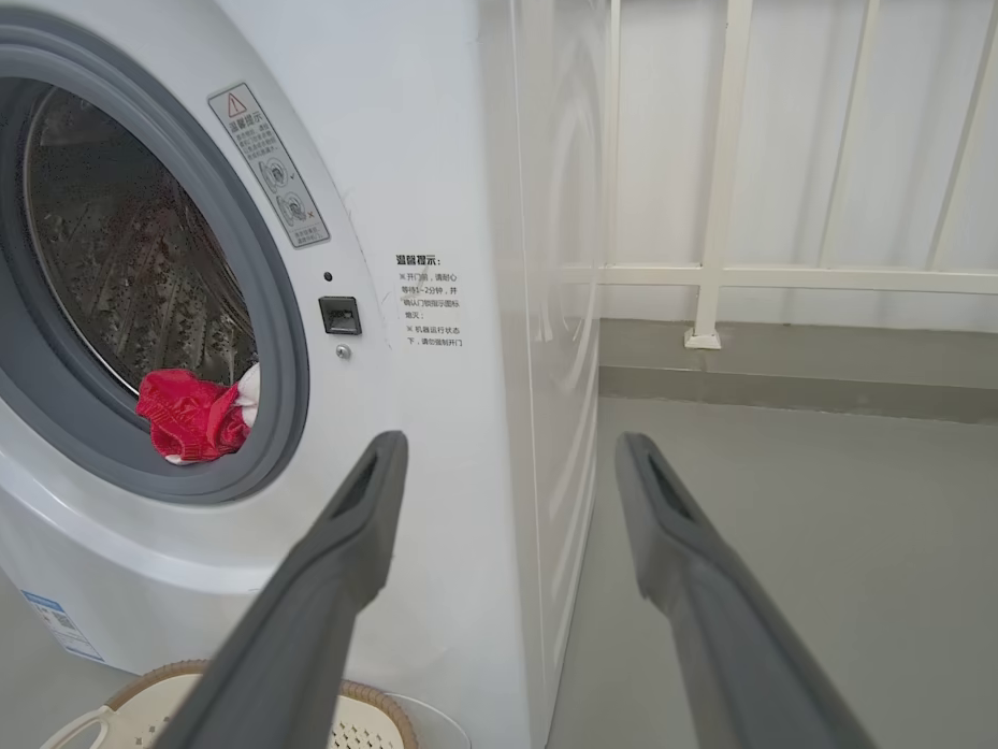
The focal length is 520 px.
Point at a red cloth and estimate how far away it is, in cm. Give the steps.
Pixel: (187, 406)
Endpoints: (179, 458), (202, 381)
Span in pixels = sqrt((202 - 179)^2 + (458 - 381)^2) = 80 px
Physical span ≈ 6.9 cm
Distance = focal length * physical span / span in pixels = 520 * 6.9 / 80 = 44.9 cm
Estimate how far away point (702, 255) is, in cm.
102.7
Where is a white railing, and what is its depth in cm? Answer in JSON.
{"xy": [832, 279], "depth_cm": 95.7}
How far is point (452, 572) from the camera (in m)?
0.332
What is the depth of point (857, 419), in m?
0.924
